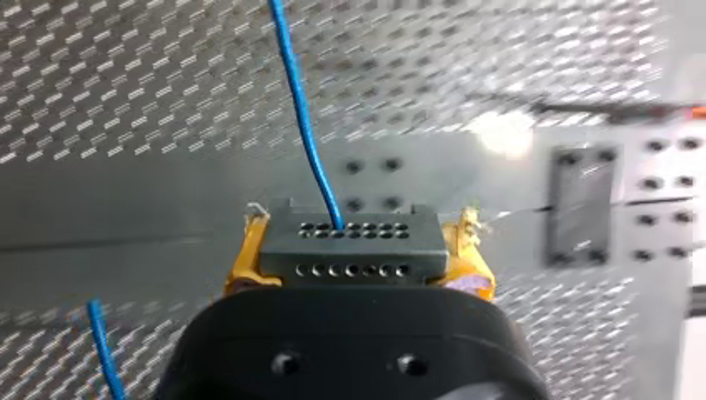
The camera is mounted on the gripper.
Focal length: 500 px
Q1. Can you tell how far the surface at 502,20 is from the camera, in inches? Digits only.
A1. 14.7

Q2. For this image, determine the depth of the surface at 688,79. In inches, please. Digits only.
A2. 15.4

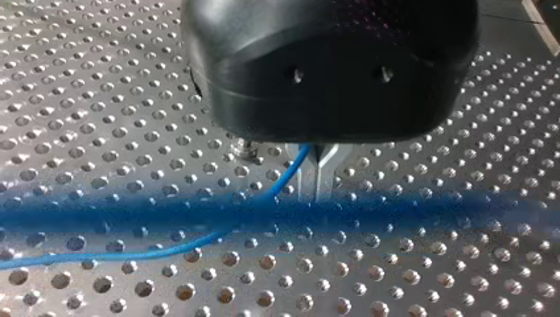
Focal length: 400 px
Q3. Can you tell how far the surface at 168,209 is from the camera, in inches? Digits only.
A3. 9.1

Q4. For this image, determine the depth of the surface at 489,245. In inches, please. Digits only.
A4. 9.6

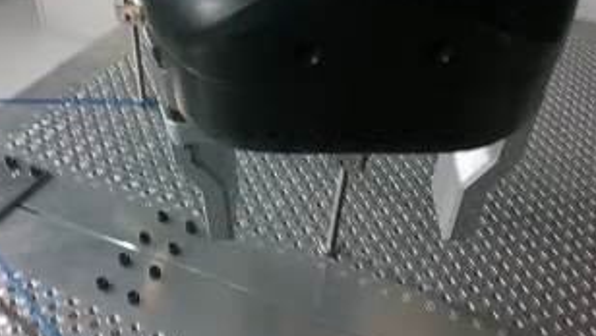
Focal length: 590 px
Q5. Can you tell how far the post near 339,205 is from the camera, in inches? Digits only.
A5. 19.8

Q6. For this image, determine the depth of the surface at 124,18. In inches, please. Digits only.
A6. 24.1

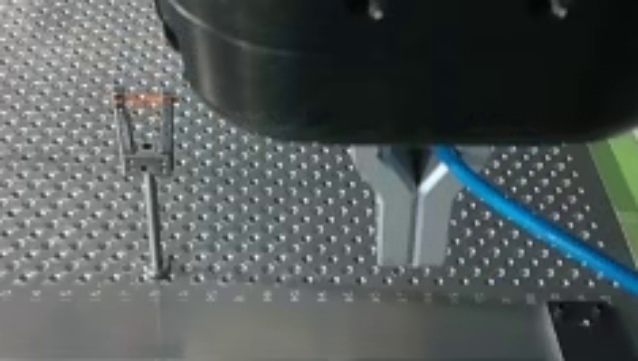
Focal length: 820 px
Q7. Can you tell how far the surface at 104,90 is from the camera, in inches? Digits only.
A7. 29.1

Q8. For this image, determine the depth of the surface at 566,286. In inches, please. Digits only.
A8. 24.9

